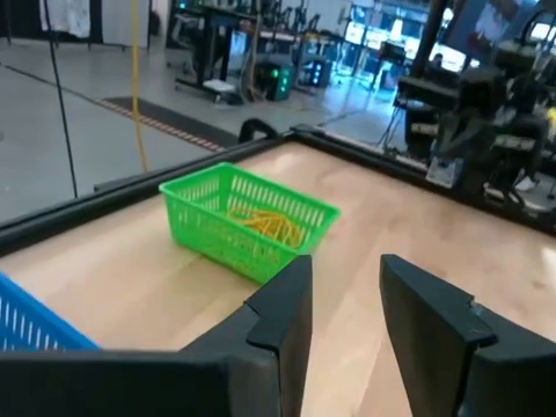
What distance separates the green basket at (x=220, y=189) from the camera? 436 millimeters
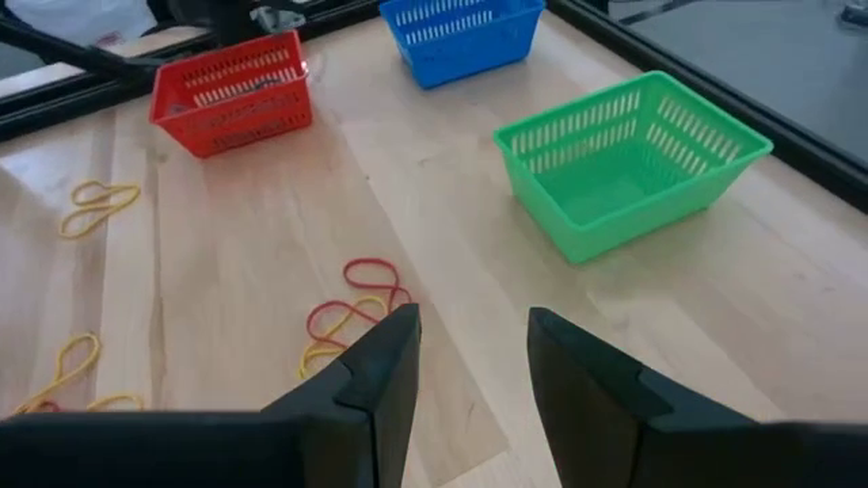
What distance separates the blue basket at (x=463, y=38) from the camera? 433 millimeters
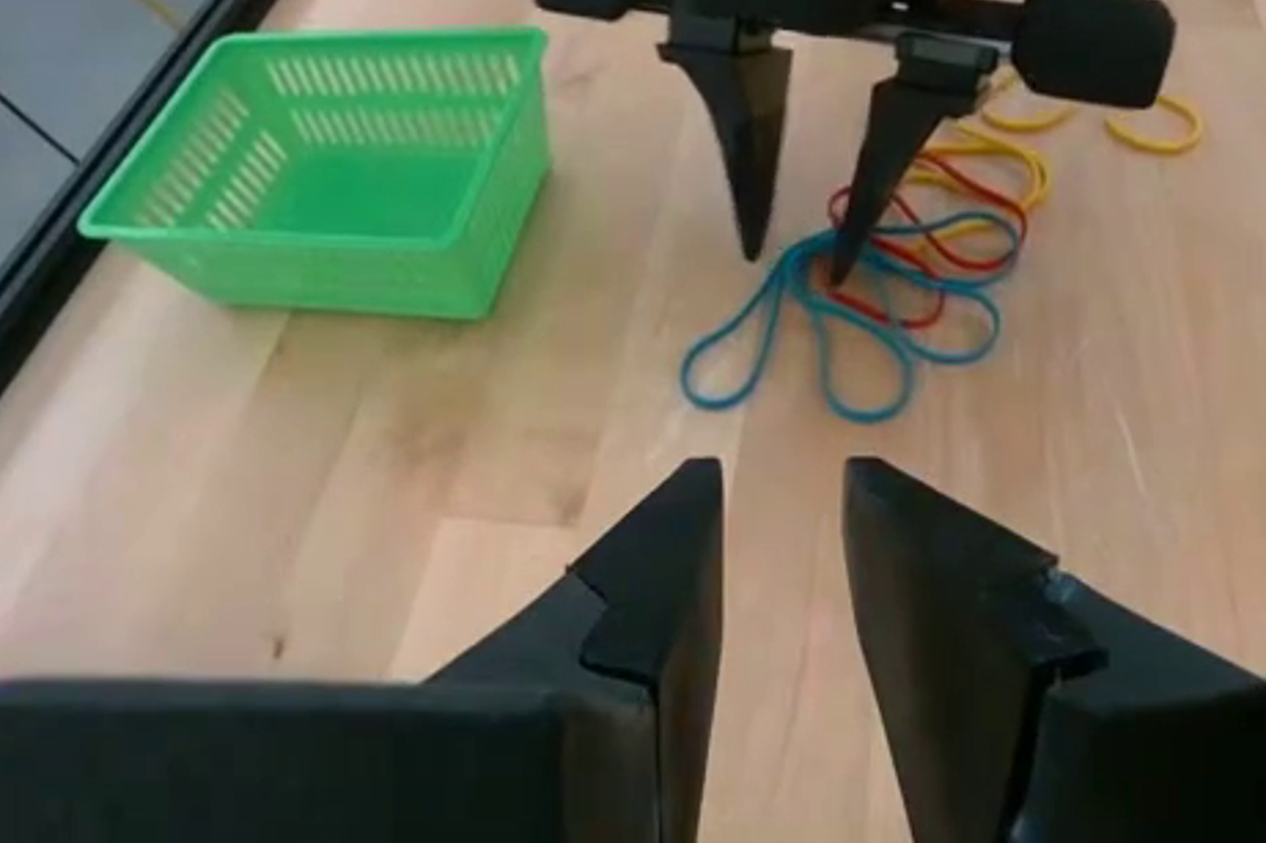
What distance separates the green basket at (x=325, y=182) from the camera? 391 millimeters
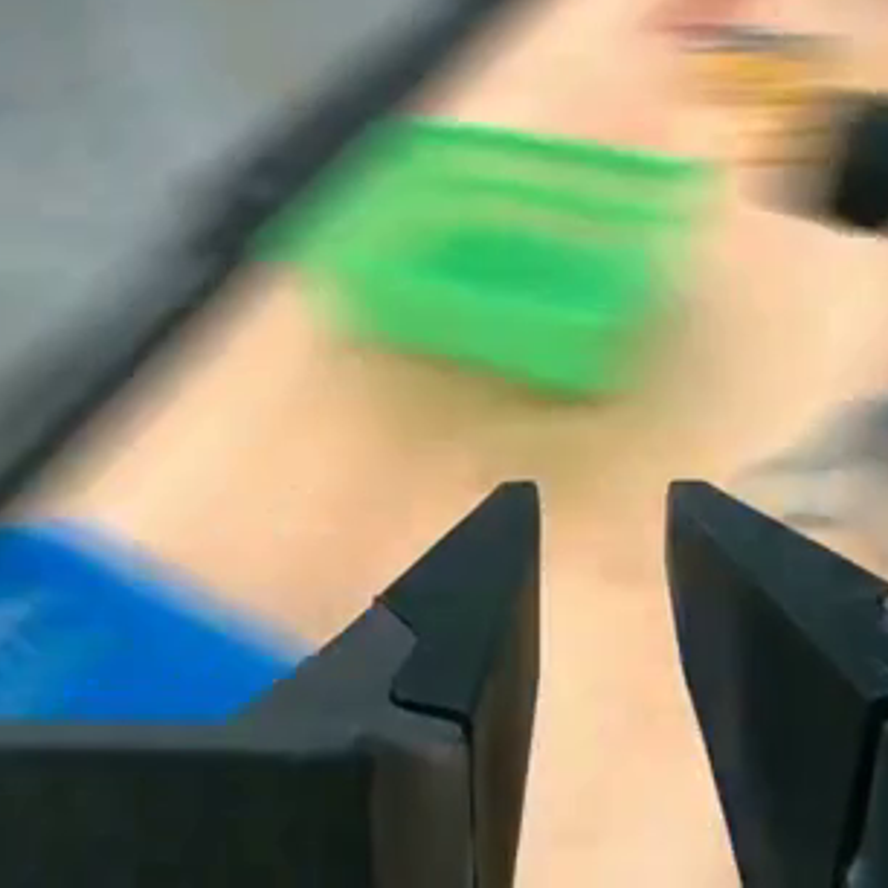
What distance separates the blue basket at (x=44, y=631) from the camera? 319 millimeters
